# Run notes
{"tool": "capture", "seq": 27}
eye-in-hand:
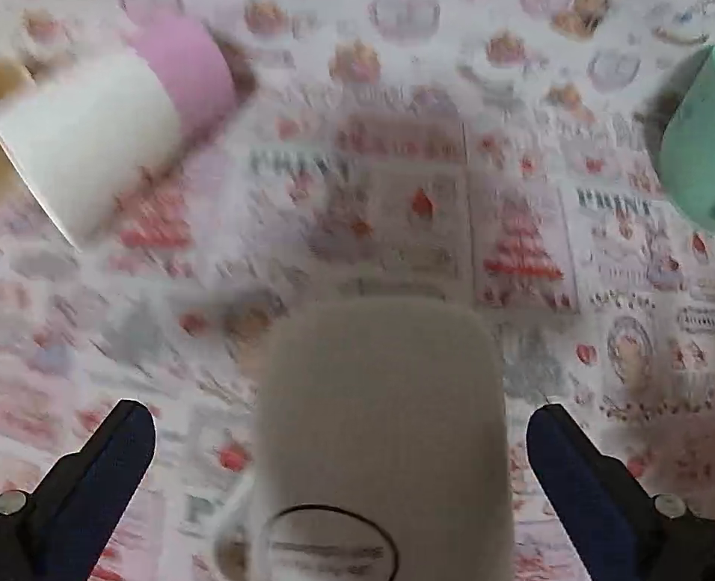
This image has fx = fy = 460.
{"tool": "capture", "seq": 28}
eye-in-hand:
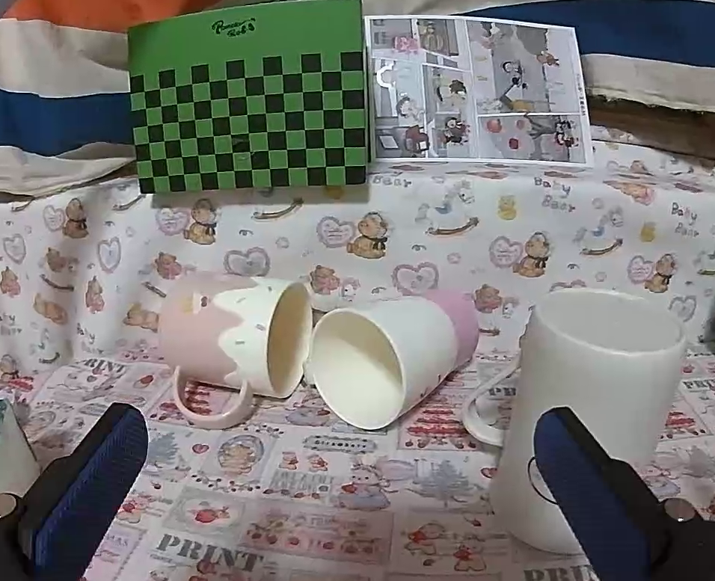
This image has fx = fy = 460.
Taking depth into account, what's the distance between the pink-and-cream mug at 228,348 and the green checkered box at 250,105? 0.164 m
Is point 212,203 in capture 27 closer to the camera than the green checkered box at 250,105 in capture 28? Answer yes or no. yes
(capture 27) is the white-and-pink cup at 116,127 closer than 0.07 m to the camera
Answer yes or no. no
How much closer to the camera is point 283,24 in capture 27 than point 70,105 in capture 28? 0.133 m
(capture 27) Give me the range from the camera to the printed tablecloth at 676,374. 0.188 m
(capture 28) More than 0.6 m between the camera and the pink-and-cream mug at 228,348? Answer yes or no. no
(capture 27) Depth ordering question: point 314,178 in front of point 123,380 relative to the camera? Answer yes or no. no
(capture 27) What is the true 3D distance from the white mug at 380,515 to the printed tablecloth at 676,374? 0.181 m
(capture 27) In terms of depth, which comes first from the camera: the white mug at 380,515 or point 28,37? the white mug at 380,515
